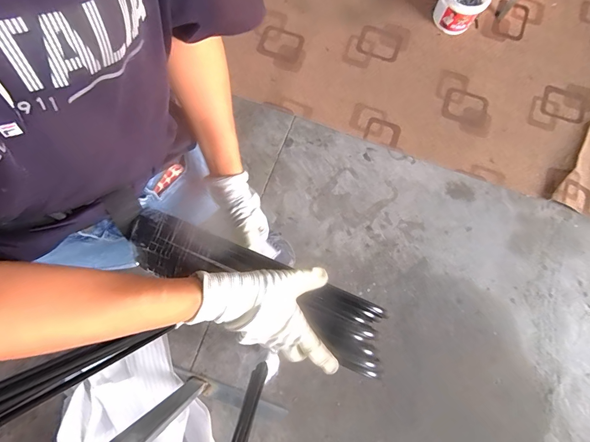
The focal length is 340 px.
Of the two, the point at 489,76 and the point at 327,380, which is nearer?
the point at 327,380

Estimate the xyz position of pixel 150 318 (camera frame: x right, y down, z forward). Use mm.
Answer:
(-122, 83, 292)

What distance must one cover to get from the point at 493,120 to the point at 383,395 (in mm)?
1127

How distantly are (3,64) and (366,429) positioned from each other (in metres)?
1.293

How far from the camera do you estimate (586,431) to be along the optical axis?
1108 millimetres

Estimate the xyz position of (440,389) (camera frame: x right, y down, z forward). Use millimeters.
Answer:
(504, 584, 1148)

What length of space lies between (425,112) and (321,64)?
0.467 m

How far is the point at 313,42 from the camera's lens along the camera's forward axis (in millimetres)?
1402

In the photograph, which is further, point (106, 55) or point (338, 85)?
point (338, 85)

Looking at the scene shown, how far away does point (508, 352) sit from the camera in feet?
3.782

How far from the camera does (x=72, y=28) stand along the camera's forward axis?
18.3cm

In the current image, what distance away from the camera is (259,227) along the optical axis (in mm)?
467

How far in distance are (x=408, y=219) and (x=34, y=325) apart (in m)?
1.197

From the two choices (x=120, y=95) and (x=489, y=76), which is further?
(x=489, y=76)

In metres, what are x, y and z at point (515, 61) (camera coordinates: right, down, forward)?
(0.918, -0.663, 1.367)

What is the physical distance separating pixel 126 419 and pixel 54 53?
48.98 inches

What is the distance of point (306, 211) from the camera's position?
50.63 inches

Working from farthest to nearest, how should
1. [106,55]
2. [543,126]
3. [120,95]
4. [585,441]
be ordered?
[543,126] → [585,441] → [120,95] → [106,55]

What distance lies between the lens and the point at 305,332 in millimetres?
350

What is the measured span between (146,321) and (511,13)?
180.2 cm

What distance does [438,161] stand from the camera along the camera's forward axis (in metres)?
1.311

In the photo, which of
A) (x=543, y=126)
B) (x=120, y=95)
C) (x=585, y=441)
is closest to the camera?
(x=120, y=95)

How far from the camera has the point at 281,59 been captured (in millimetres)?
1379
